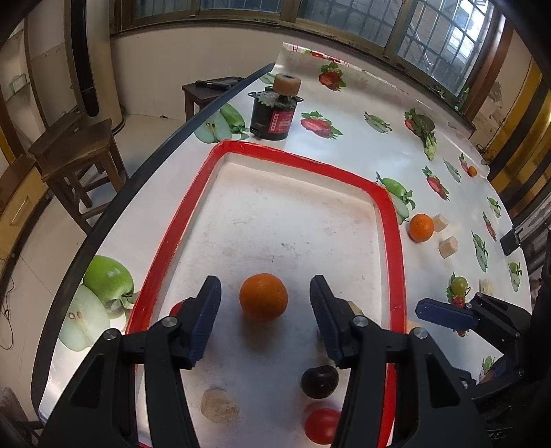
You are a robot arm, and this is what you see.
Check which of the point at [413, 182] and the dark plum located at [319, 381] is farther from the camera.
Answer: the point at [413, 182]
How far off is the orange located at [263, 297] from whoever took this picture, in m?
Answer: 0.134 m
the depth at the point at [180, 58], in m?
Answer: 1.059 m
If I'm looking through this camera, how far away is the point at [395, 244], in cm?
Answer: 19.0 cm
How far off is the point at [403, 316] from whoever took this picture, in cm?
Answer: 14.4 cm
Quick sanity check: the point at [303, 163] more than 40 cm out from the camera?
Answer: no
